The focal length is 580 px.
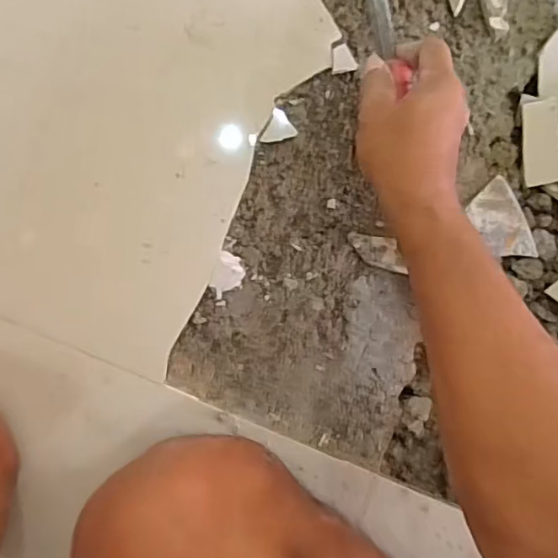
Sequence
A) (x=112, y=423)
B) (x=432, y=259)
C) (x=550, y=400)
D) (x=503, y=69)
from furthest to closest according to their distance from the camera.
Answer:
(x=503, y=69), (x=112, y=423), (x=432, y=259), (x=550, y=400)

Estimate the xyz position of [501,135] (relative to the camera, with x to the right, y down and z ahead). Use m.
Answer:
(0.205, -0.132, 0.526)

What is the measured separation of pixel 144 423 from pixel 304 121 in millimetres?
292

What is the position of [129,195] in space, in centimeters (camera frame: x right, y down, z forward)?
(-12.4, -7.0, 48.5)

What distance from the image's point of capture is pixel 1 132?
0.48 m

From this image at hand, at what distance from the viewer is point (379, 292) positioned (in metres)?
0.51

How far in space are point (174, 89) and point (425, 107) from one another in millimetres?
216

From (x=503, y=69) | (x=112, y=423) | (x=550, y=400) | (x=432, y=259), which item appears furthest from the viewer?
(x=503, y=69)

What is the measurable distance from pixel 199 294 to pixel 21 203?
164 millimetres

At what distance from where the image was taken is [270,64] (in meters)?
0.50

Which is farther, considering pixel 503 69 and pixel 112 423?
pixel 503 69

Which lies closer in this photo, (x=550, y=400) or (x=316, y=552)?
(x=550, y=400)

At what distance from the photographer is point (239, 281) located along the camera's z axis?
499 mm

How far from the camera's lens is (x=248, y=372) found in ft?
1.65

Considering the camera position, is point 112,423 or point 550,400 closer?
point 550,400

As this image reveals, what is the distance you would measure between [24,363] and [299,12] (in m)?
0.38

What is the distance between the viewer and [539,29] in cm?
52.3

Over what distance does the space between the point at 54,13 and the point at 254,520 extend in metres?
0.43

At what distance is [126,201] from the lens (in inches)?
19.12

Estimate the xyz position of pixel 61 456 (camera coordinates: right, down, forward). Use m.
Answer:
(-0.175, 0.144, 0.471)

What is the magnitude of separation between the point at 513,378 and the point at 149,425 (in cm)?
29.4

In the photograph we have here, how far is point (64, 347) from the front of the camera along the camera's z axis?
1.588 feet

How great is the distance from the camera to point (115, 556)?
0.34m
